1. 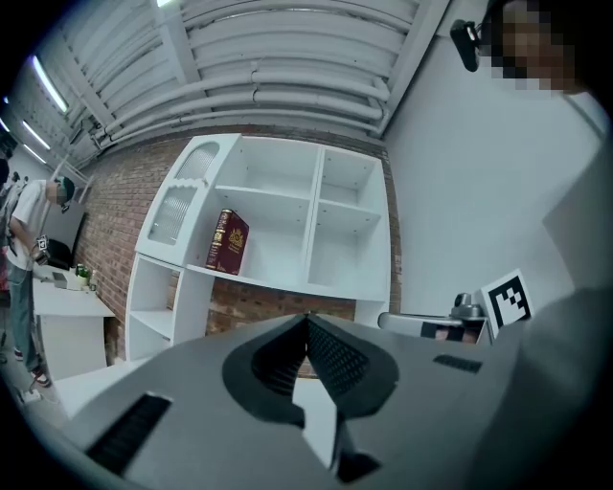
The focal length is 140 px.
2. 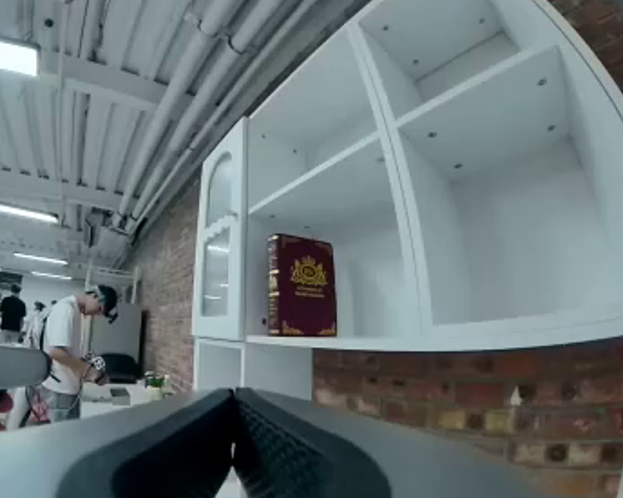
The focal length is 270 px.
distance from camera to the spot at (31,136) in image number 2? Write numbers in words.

one hundred sixty-seven centimetres

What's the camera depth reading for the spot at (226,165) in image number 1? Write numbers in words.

fifty-four centimetres

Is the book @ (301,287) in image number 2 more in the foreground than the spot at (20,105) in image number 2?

yes

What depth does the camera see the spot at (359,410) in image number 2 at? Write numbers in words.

sixty-nine centimetres

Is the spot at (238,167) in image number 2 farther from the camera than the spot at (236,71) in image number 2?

no

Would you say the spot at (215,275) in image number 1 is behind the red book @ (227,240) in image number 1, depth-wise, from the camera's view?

no

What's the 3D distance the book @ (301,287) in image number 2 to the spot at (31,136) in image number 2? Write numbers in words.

three hundred seven centimetres

